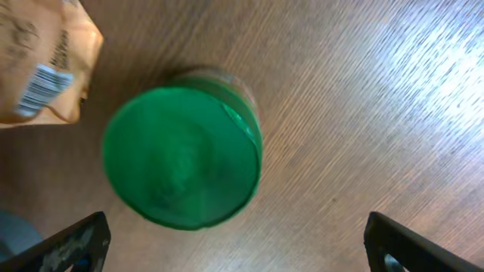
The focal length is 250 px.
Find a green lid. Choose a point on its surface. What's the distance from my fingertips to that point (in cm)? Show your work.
Where the fingertips would meet: pixel (239, 225), depth ≈ 9.5 cm
Green lid: pixel (182, 148), depth ≈ 10.0 cm
Ahead = object depth − fingertip depth = 10.0 − 9.5 = 0.5 cm
Right of the fingertips ≈ -2.3 cm
Down from the fingertips ≈ -2.9 cm
Straight-line distance = √(ahead² + right² + down²) = √(0.5² + (-2.3)² + (-2.9)²) = 3.7 cm
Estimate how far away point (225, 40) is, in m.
0.16
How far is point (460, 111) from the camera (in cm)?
17.1
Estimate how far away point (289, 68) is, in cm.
16.5
